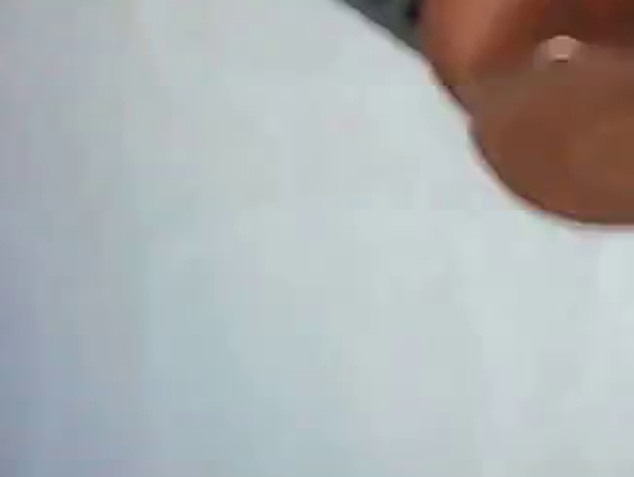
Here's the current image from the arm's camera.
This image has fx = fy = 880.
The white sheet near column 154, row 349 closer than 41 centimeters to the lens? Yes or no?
yes

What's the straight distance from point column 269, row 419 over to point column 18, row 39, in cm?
15.5

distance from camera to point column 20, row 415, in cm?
30.8

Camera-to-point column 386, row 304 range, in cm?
29.8

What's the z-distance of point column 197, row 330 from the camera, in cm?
30.4

